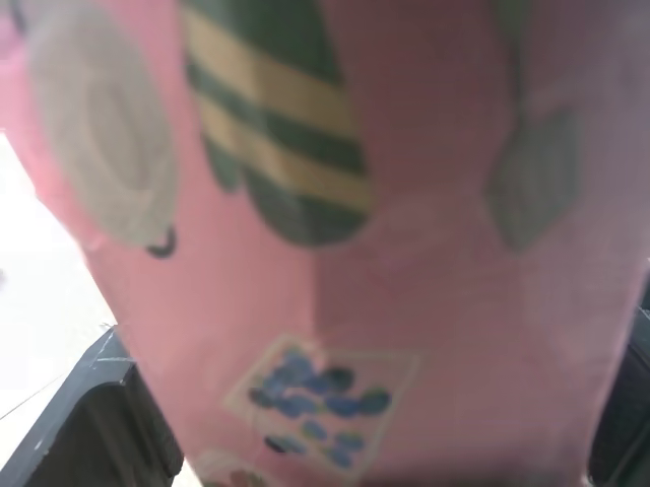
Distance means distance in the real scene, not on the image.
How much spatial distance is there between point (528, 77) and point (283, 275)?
0.04 metres

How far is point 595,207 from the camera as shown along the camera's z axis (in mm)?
47

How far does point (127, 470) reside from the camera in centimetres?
7.0

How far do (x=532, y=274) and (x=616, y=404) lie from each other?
30 mm

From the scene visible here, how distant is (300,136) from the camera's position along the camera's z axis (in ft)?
0.15

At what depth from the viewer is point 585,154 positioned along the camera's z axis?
0.04 m

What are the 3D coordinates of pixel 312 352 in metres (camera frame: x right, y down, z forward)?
(-0.002, 0.015, 0.057)

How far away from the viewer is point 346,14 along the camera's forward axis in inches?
1.65

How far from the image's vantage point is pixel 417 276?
0.05 meters

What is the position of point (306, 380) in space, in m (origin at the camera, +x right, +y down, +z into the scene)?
(-0.003, 0.020, 0.059)

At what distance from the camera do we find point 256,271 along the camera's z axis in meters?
0.05

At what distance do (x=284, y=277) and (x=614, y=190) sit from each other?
4.1 cm

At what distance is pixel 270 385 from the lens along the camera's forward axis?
0.06 m

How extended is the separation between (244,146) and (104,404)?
48mm

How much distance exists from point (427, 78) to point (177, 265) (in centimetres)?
3.9

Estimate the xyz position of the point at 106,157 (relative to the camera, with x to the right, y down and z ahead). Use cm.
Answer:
(-2.7, -1.1, 4.9)

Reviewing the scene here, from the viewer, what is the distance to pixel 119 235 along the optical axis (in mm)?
54
